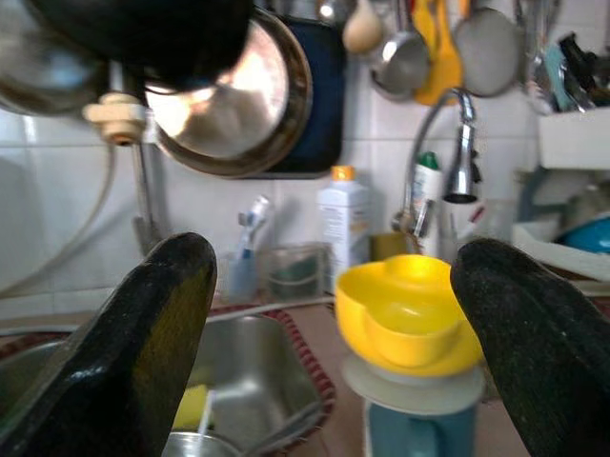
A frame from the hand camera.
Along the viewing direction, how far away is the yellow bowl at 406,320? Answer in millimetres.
I'd say 283 mm.
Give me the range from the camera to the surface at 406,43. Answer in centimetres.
Its depth is about 64.5 cm.
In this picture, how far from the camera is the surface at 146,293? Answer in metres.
Roughly 0.067 m from the viewpoint.
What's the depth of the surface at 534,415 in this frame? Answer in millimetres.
Looks like 70 mm.
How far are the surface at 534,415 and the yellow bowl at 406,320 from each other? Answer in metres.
0.218 m or so.
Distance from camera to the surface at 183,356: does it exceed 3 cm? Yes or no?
Yes.
